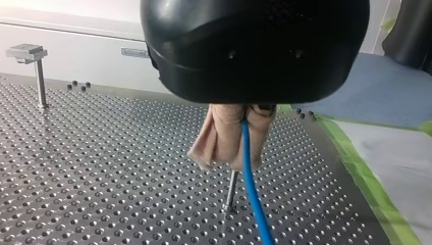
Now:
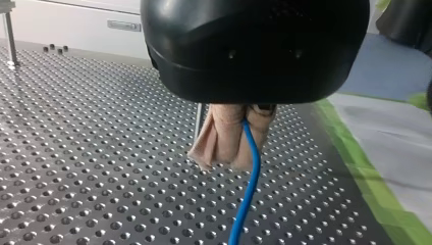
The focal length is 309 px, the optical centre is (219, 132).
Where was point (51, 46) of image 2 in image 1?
[74, 83]
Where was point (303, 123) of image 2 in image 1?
[323, 160]
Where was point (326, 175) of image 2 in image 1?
[354, 221]
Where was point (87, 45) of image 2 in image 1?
[101, 72]
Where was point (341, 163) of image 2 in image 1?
[366, 207]
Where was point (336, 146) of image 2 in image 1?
[359, 186]
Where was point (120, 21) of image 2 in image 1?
[134, 49]
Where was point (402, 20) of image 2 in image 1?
[410, 43]
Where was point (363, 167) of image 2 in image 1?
[387, 210]
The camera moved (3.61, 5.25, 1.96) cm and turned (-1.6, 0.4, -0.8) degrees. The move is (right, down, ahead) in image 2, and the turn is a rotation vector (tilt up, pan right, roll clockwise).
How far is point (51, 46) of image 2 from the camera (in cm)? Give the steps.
In image 1: (74, 83)
Lens distortion: small
Corrected for the turn = (74, 83) rotated by (1.6, -0.4, 0.8) degrees = (71, 72)
Shift in y = 72 - 46 = 26 px
Pixels from centre = 72 - 132 = -60 px
Depth = (focal length * move down - pixels from centre * move ahead) / shift = (309 * 5.25 - (-60) * 1.96) / 26 = (1622.25 - (-117.6)) / 26 = 1739.85 / 26 = 66.9 cm
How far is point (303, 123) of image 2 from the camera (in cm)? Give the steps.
In image 1: (323, 160)
Lens distortion: small
Corrected for the turn = (323, 160) rotated by (1.6, -0.4, 0.8) degrees = (320, 153)
Shift in y = 153 - 123 = 30 px
Pixels from centre = 153 - 132 = 21 px
Depth = (focal length * move down - pixels from centre * move ahead) / shift = (309 * 5.25 - 21 * 1.96) / 30 = (1622.25 - 41.16) / 30 = 1581.09 / 30 = 52.7 cm
